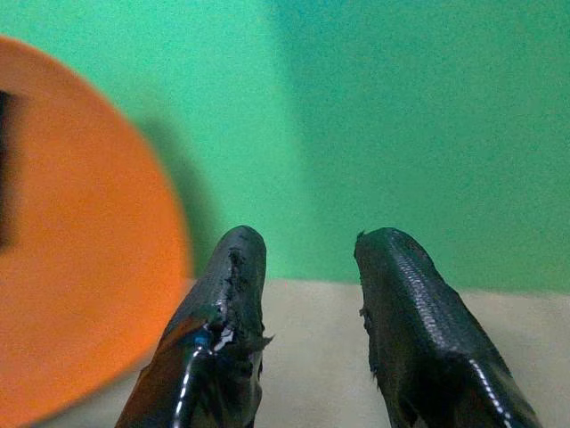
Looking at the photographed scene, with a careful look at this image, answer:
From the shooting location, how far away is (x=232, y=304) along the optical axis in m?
0.067

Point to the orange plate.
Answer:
(81,267)

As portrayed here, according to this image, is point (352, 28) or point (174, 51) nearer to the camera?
point (352, 28)

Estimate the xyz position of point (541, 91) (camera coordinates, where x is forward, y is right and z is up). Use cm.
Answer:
(22.0, 15.6, 7.3)

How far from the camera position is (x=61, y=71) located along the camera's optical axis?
23.3cm

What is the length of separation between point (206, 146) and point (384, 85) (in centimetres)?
16.0

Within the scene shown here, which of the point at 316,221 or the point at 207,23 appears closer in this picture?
the point at 207,23

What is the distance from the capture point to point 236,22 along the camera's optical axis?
258 millimetres

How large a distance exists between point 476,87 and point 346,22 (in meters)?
0.094

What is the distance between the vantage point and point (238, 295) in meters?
0.069

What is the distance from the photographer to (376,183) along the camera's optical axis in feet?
0.943

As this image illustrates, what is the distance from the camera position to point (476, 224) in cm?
28.0

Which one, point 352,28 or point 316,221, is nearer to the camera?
point 352,28

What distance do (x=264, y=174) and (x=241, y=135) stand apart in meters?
0.038

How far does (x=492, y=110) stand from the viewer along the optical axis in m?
0.234

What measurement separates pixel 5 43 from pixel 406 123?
10.27 inches

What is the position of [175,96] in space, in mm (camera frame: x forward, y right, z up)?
(304, -93, 96)

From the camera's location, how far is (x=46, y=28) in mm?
309
